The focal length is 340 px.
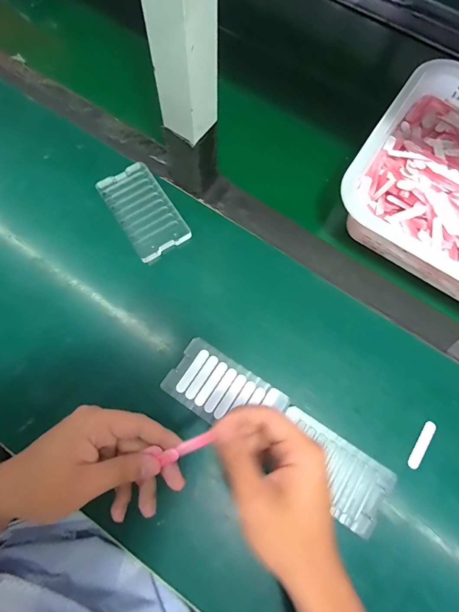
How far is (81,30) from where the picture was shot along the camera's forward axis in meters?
0.673

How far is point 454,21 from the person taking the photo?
1.945ft

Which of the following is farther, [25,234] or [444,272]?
[25,234]

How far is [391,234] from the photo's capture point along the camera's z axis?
0.369 m

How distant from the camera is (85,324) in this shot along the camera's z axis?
38.5cm

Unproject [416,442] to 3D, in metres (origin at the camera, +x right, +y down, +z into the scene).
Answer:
(0.194, 0.143, 0.356)

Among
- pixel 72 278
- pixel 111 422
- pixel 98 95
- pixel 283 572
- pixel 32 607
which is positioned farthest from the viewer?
pixel 98 95

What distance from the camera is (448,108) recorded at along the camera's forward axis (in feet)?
1.404

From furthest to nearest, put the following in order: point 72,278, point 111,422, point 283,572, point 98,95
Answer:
point 98,95
point 72,278
point 111,422
point 283,572

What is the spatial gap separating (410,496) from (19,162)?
60.2cm

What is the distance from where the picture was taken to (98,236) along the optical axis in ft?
1.439

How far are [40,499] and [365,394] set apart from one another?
1.040 ft

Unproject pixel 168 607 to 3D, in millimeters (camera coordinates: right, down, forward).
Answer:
(-63, 310, 352)

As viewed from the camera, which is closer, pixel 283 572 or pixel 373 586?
pixel 283 572

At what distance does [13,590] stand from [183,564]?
15.2 centimetres

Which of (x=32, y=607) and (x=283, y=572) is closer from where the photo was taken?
(x=283, y=572)

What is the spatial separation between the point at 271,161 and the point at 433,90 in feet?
0.719

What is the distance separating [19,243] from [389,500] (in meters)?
0.497

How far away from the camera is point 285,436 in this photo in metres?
0.252

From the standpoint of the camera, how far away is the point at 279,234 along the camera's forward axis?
1.430 ft

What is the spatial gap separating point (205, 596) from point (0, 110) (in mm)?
633

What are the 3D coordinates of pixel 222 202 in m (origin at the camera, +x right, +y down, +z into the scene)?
(-0.008, -0.130, 0.430)

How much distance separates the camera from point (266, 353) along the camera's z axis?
400 mm
